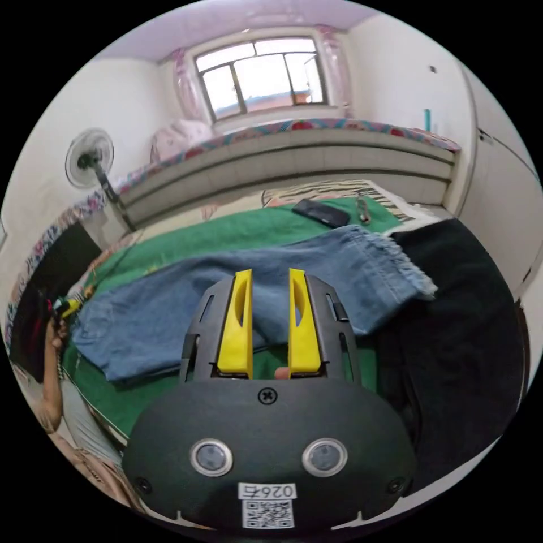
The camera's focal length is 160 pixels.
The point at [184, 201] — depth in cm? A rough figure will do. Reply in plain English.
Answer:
The z-distance from the camera to the point at [184, 201] is 123 centimeters.
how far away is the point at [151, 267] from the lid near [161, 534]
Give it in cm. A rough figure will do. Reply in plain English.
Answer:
The camera can't see the lid from here.
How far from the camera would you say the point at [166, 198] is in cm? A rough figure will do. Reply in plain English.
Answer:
Measured from the camera, the point at [166, 198] is 118 centimeters away.
